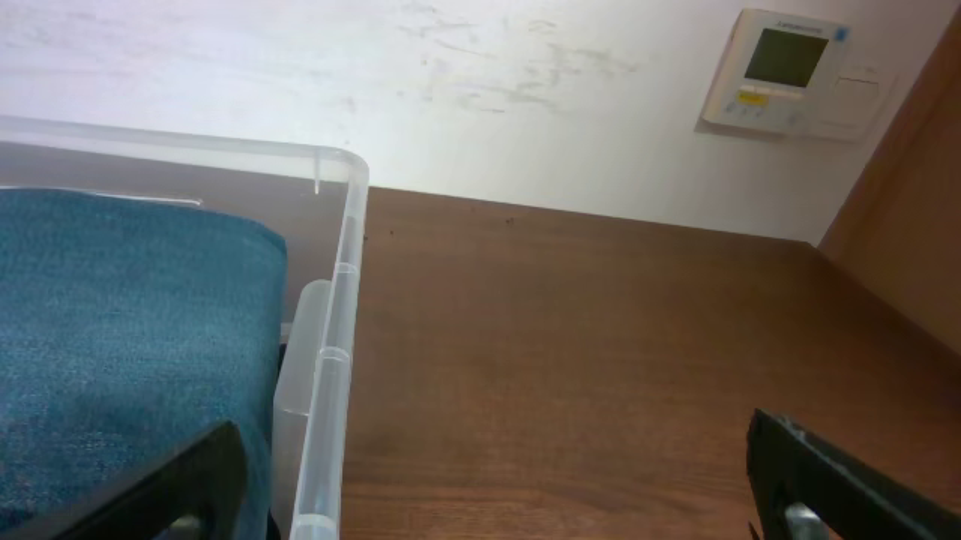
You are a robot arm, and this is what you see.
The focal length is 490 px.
Question: gripper pushed 22 centimetres where it points... still short of the jeans at (122, 317)?
(1) Yes
(2) No
Answer: 2

Question: Could you work out how far sideways the hand must move to line up with the jeans at (122, 317)?
(1) right by 14.7 centimetres
(2) left by 14.7 centimetres
Answer: 2

